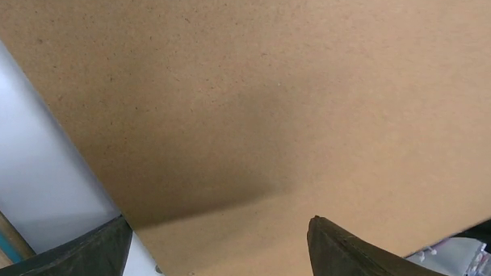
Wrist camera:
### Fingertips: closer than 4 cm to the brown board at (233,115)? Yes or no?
no

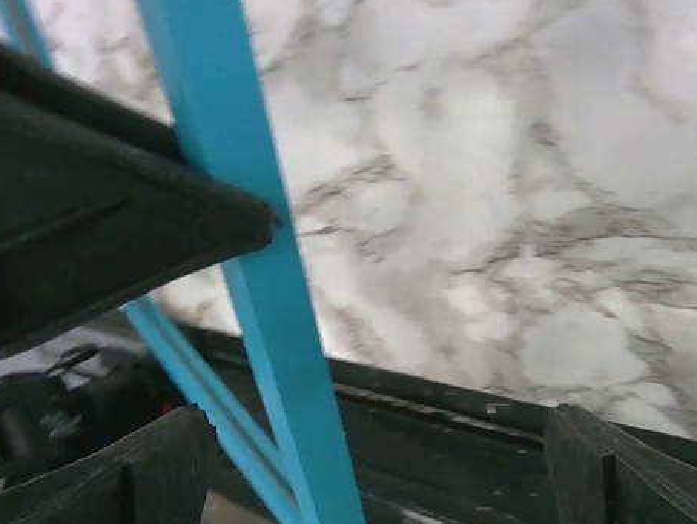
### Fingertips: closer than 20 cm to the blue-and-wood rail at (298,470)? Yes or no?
yes

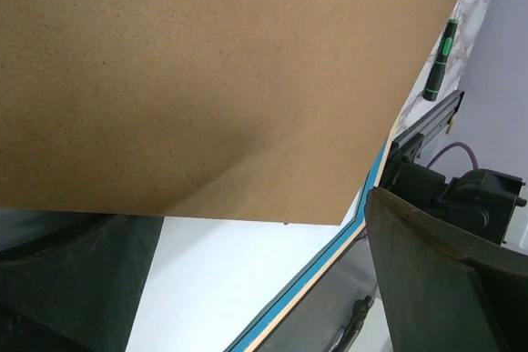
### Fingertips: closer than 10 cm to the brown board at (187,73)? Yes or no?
yes

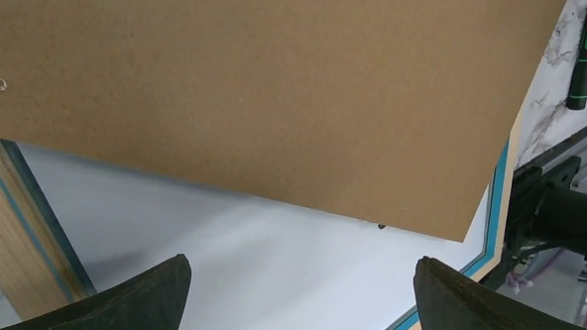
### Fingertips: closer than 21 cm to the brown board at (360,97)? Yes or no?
yes

